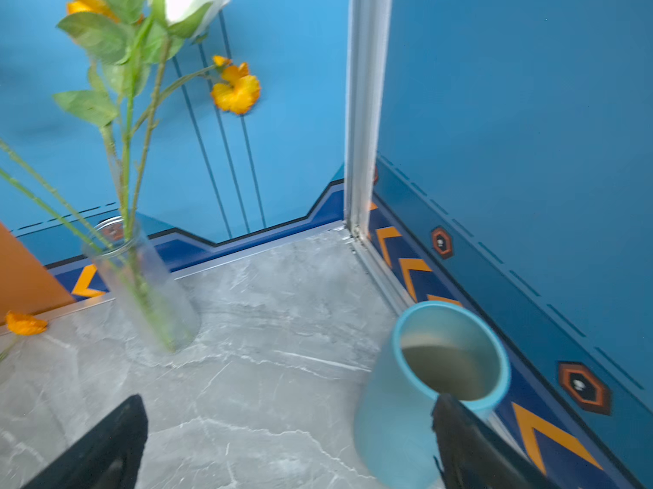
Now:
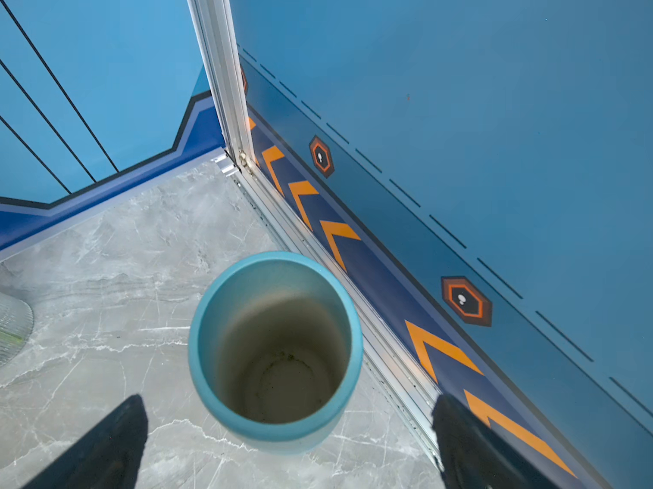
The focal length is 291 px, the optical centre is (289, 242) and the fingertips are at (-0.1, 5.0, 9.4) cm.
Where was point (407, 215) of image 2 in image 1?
[524, 301]
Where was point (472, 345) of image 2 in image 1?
[590, 434]
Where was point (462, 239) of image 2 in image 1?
[581, 328]
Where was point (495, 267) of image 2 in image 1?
[615, 357]
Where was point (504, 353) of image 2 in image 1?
[625, 445]
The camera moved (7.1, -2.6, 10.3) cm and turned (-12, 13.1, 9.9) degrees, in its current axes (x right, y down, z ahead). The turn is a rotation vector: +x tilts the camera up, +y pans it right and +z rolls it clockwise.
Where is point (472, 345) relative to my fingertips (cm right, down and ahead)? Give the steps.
In image 1: (590, 434)
Lens distortion: small, but non-square pixels can throw off triangulation
Estimated depth ≈ 25.5 cm
Right of the camera ≈ 16.1 cm
Down from the camera ≈ 8.4 cm
Offset = (right, down, depth) − fingertips = (16.1, 8.4, 25.5) − (-0.1, 5.0, 9.4) = (16.2, 3.4, 16.1) cm
If I closed now, would that point be between the fingertips? no
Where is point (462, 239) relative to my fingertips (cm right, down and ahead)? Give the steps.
In image 1: (581, 328)
Lens distortion: small, but non-square pixels can throw off triangulation
Estimated depth ≈ 21.1 cm
Right of the camera = (x − centre x) × depth ÷ focal length = (462 − 289) × 21.1 ÷ 291 = 12.5 cm
Down from the camera = (y − centre y) × depth ÷ focal length = (239 − 242) × 21.1 ÷ 291 = -0.2 cm
Offset = (right, down, depth) − fingertips = (12.5, -0.2, 21.1) − (-0.1, 5.0, 9.4) = (12.6, -5.2, 11.7) cm
If I closed now, would that point be between the fingertips? no
